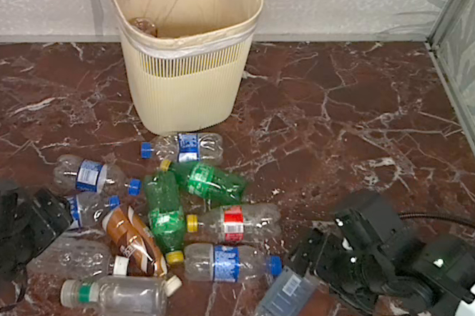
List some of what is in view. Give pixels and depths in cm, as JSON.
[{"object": "cream ribbed waste bin", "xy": [188, 12], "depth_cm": 110.5}, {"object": "brown Nescafe coffee bottle", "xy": [126, 223], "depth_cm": 88.3}, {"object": "small bottle blue cap", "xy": [178, 147], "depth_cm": 100.9}]
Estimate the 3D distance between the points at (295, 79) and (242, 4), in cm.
28.4
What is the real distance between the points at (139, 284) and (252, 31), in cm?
45.8
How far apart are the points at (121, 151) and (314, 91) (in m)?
0.441
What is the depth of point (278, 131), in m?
1.081
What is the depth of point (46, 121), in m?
1.097
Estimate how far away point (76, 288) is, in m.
0.834
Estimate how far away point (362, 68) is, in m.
1.197
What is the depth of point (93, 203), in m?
0.915
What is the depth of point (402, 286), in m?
0.561
